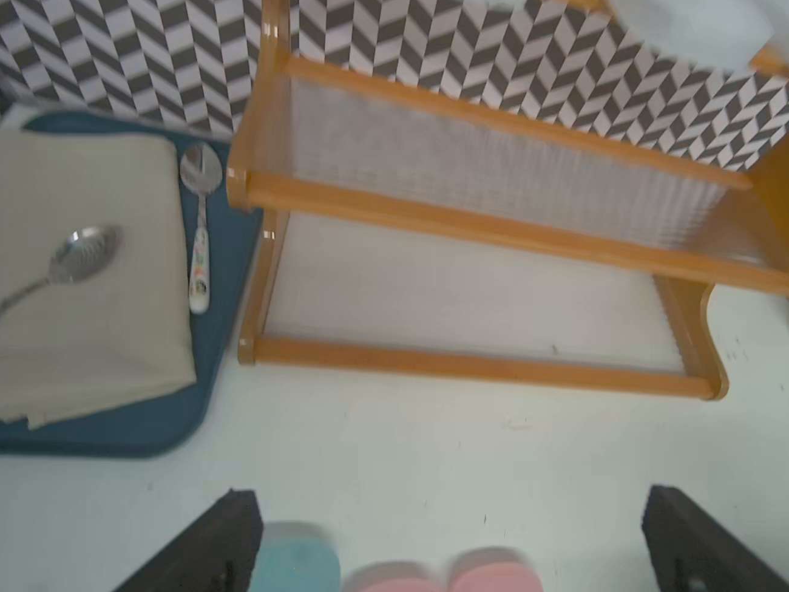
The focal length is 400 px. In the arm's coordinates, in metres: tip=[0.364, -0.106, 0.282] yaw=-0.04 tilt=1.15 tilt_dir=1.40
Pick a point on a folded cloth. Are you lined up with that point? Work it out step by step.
Folded cloth: at (79, 281)
Going straight down, the gripper lands at: (332, 572)
Error right in the image ~ -0.240 m
Error up in the image ~ 0.185 m
Image right, in the arm's axes = (cos(yaw), sin(yaw)) = (cos(-0.04), sin(-0.04)) = (0.999, -0.040)
Image up, in the arm's axes = (-sin(yaw), cos(yaw)) = (0.040, 0.999)
Move = error right * image right + error up * image up = -0.240 * (0.999, -0.040) + 0.185 * (0.040, 0.999) = (-0.232, 0.194) m
Goal = tip + move = (0.364, -0.106) + (-0.232, 0.194) = (0.132, 0.088) m
Distance to move = sqrt((-0.232)**2 + 0.194**2) = 0.302 m
Lined up (within 0.02 m)? 0.302 >= 0.02, so no
